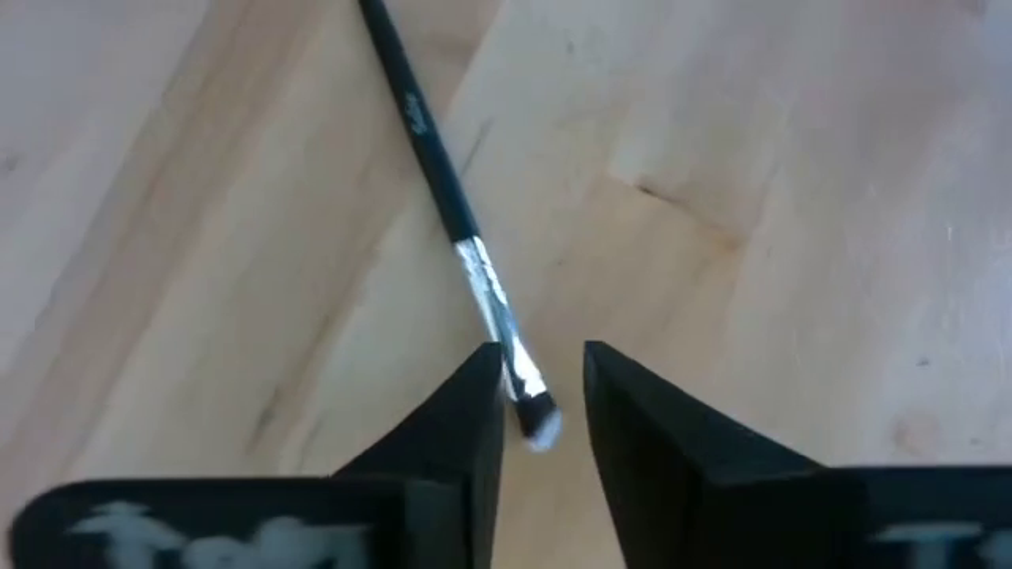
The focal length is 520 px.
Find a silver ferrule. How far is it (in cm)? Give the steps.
Location: (525, 381)
Edge pixels: (470, 238), (529, 397)
Apparent size = sqrt((529 - 470)^2 + (397 - 238)^2) = 170 px
Actual size: about 4.2 cm
Depth = focal length * actual size / apparent size = 520 * 4.2 / 170 = 12.8 cm
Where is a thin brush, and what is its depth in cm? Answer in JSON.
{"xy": [539, 416], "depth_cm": 12.5}
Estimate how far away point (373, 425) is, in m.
0.124
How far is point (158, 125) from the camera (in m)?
0.134
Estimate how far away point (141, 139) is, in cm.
13.3
